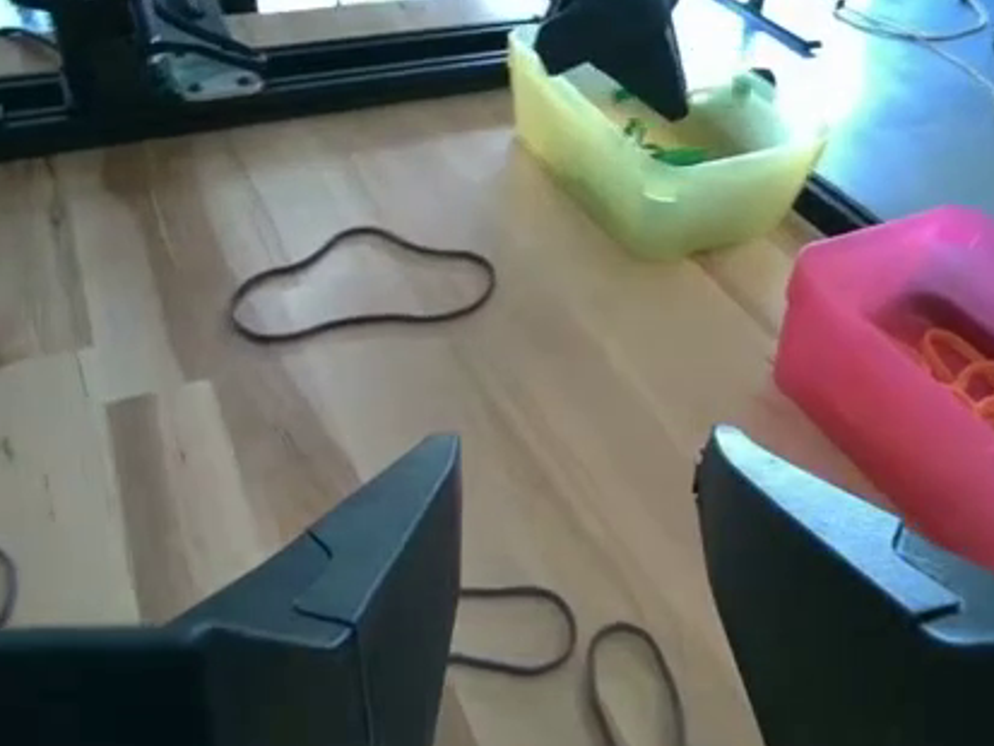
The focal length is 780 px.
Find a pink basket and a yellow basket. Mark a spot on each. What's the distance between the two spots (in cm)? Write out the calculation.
Pink basket: at (930, 270), depth ~ 40.4 cm
Yellow basket: at (675, 210), depth ~ 41.2 cm
Offset across the image ~ 13.5 cm
Depth offset = 41.2 - 40.4 = 0.8 cm
Total distance = sqrt(offset across the image**2 + depth offset**2) = sqrt(13.5**2 + 0.8**2) = 13.5 cm
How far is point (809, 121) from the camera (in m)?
0.452
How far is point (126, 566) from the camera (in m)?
0.278
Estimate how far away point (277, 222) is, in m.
0.439
